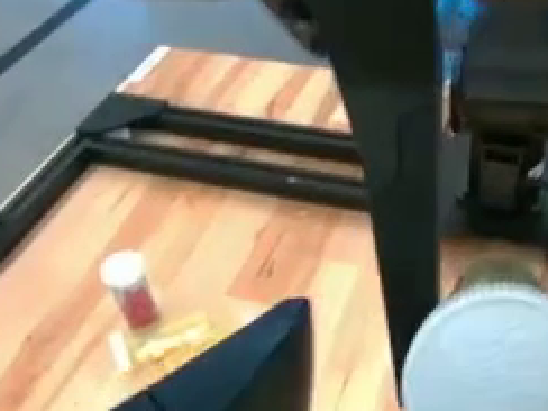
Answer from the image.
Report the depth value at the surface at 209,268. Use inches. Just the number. 22.5
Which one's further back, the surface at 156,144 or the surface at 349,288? surface at 156,144
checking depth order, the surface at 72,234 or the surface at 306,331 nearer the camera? surface at 306,331
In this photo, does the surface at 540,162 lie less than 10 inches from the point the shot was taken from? No.
